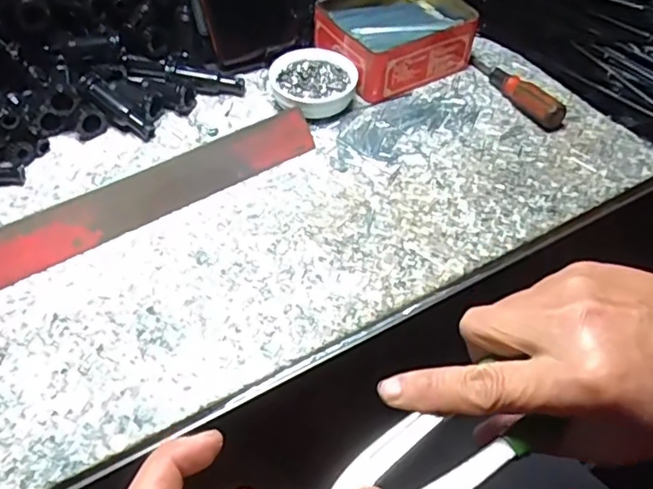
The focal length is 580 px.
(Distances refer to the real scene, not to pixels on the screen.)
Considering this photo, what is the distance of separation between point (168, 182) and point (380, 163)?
161 mm

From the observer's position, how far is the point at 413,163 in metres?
0.459

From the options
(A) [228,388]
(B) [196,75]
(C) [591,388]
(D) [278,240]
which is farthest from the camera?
(B) [196,75]

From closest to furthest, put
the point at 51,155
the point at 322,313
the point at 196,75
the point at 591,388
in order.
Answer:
the point at 591,388
the point at 322,313
the point at 51,155
the point at 196,75

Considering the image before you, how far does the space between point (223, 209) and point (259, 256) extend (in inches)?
2.08

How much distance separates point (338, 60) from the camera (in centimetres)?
50.5

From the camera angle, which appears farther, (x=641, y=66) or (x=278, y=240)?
(x=641, y=66)

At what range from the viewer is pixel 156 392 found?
12.92 inches

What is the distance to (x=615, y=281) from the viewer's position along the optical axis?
242mm

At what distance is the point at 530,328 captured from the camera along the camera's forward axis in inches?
9.18

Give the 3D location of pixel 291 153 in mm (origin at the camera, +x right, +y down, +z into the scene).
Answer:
(-27, -71, 453)

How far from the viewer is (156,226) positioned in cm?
40.6

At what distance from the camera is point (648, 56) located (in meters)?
0.514

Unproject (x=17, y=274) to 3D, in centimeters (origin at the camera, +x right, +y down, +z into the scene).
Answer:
(-19.9, 1.9, 37.5)

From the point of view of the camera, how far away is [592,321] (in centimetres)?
21.9

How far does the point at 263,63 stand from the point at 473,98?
0.189 m

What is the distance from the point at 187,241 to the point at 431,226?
171 millimetres

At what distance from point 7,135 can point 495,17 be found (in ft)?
1.517

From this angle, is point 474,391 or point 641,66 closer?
point 474,391

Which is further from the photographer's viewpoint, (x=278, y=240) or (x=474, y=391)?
(x=278, y=240)

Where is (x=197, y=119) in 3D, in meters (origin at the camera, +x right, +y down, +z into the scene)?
(-0.108, -0.105, 0.489)

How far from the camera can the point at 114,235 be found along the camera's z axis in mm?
400

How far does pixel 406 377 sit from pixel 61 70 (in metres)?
0.385
